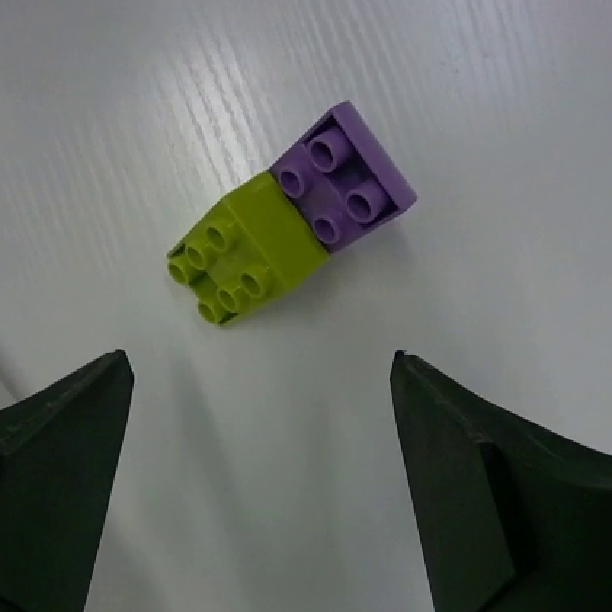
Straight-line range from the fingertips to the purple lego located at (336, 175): 56 mm.
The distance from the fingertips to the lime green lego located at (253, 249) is 35 mm.
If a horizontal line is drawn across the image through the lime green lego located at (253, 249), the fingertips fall below it.
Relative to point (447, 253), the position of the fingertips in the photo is lower.
